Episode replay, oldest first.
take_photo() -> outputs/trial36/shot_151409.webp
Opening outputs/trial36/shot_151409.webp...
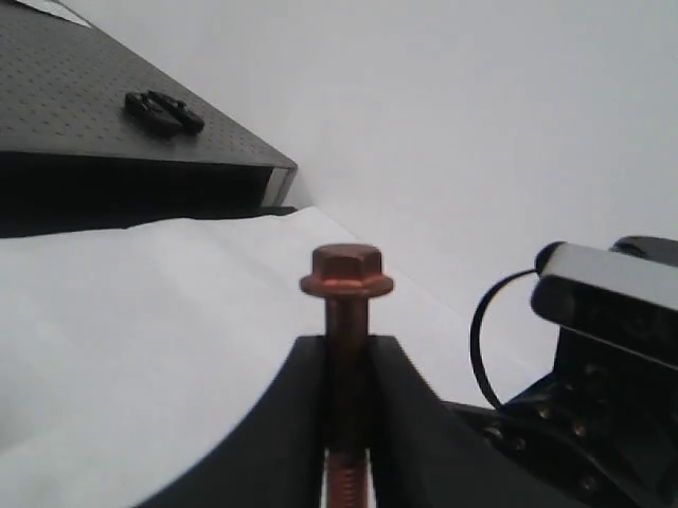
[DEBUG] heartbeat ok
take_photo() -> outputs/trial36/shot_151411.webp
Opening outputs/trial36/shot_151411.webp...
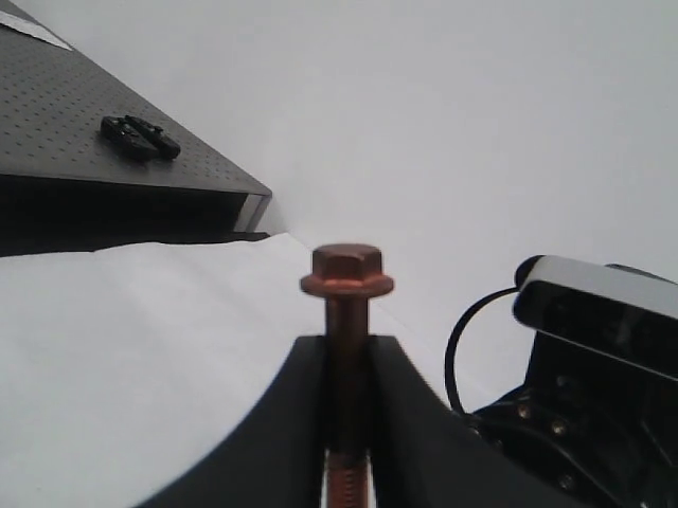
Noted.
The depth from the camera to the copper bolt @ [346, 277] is 0.11 metres.
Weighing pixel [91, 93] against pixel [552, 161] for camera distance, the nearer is pixel [552, 161].
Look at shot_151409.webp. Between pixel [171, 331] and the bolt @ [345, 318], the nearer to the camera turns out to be the bolt @ [345, 318].
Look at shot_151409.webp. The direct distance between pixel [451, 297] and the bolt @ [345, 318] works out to 0.69 metres.
